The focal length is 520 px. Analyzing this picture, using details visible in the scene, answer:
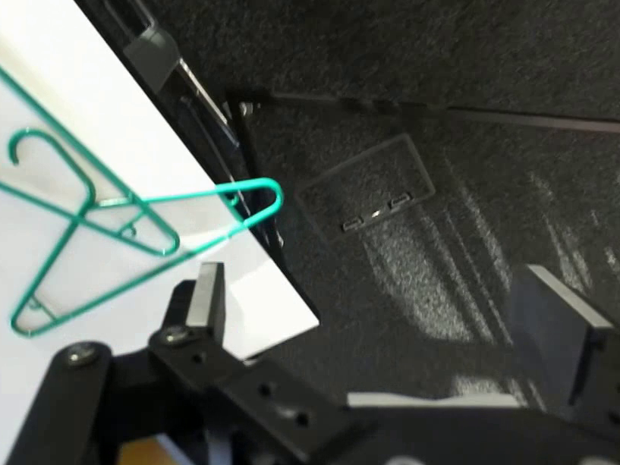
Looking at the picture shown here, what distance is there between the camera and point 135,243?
2.025 ft

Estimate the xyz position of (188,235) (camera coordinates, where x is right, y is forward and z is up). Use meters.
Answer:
(-0.148, 0.619, -0.004)

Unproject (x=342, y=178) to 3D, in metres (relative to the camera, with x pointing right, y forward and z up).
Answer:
(0.086, 1.427, 0.148)

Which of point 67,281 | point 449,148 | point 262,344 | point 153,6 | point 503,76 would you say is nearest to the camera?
point 67,281

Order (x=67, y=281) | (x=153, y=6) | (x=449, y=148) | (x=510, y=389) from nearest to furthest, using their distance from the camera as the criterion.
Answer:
(x=67, y=281) < (x=153, y=6) < (x=449, y=148) < (x=510, y=389)

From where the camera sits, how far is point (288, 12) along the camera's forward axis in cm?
119.3

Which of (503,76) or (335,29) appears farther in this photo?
(503,76)

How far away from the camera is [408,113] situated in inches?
52.94

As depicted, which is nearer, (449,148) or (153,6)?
(153,6)

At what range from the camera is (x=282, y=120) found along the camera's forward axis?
1325 millimetres

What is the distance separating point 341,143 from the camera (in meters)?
1.374

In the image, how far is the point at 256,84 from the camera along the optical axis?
127.0 cm

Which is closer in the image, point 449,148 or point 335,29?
point 335,29

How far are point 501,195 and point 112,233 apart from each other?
1.173 meters

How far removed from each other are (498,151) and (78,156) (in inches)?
45.50

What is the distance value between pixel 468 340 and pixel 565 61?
897 mm

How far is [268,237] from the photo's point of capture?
135.2 centimetres

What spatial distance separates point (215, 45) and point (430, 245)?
82.8 cm

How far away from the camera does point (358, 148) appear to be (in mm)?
1383

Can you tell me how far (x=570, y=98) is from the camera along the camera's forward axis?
4.476 ft

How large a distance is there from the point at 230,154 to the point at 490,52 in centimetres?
67.8

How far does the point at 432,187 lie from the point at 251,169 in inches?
20.29

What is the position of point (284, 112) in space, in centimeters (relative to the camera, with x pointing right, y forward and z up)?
(-6.6, 131.7, 30.7)
